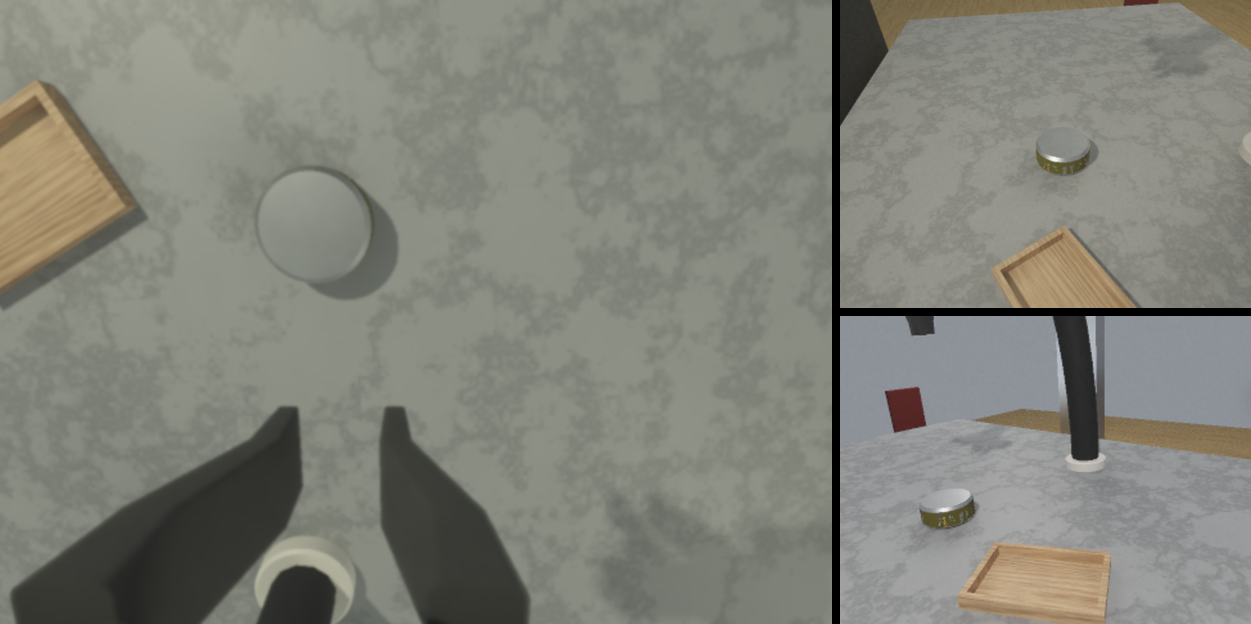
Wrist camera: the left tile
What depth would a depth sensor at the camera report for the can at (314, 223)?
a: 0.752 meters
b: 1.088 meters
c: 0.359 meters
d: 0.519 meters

c

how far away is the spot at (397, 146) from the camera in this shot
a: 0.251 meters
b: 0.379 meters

b

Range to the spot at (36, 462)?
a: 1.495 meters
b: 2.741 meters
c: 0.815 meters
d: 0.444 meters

d

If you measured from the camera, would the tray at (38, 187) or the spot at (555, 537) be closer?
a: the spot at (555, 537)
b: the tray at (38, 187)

b

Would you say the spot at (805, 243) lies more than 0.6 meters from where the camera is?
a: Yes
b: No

b

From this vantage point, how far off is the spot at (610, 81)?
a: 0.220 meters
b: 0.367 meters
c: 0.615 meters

b

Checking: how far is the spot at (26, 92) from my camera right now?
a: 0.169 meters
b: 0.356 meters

b

